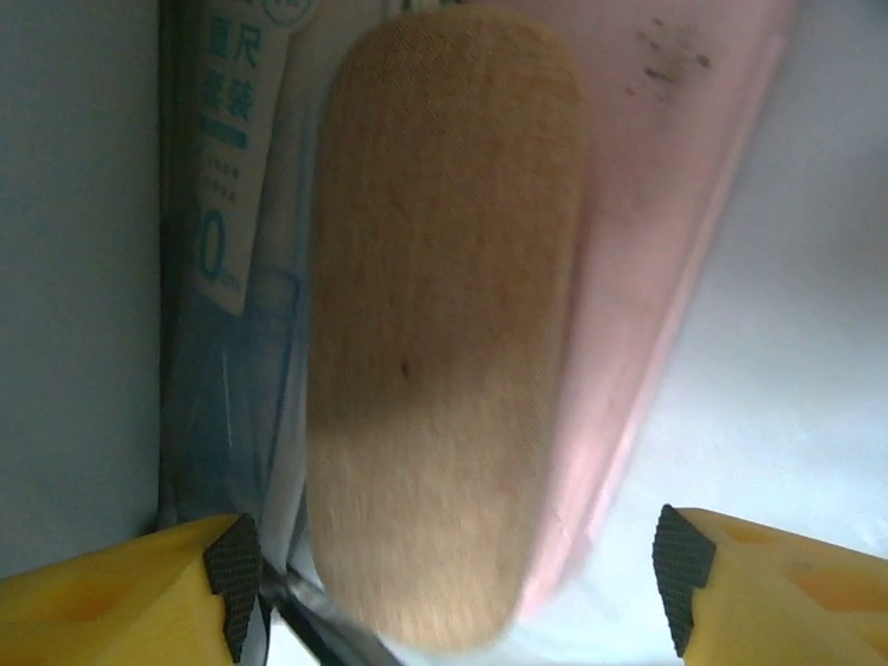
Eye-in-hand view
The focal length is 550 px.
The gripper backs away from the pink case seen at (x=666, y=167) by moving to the left.
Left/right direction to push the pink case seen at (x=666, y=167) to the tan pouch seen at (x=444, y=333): left.
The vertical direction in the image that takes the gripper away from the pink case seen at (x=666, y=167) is down.
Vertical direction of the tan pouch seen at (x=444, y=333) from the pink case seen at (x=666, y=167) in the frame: down
